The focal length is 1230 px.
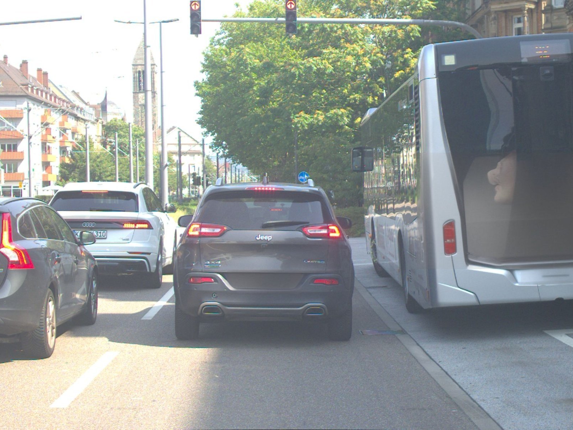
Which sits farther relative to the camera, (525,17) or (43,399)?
(525,17)

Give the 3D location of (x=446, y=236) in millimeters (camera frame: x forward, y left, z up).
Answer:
(12247, -1594, -216)

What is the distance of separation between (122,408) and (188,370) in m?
2.60

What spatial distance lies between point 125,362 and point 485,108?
4.27 m

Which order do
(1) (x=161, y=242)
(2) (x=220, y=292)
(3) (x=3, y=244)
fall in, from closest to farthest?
(3) (x=3, y=244) < (2) (x=220, y=292) < (1) (x=161, y=242)

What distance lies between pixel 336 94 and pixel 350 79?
3.47m

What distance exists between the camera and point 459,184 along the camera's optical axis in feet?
39.9

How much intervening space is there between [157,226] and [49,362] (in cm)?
761

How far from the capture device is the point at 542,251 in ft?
39.7

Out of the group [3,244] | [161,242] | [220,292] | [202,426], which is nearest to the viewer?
[202,426]

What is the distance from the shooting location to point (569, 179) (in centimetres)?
1210

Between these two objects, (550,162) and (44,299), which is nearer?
(44,299)

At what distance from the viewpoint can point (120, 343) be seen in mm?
12496

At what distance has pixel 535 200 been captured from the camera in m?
12.1

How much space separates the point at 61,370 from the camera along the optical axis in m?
10.6

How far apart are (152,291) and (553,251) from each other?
811cm

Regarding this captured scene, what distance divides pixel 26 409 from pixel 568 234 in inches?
230

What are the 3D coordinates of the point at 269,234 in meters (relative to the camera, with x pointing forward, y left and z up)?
(11.92, 0.16, -0.19)

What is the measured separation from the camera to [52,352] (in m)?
11.1

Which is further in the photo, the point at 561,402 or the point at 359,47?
the point at 359,47

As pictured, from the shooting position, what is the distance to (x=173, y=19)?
5054 cm

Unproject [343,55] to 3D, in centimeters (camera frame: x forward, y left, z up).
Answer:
(6753, -312, 874)

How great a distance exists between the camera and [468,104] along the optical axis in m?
12.1
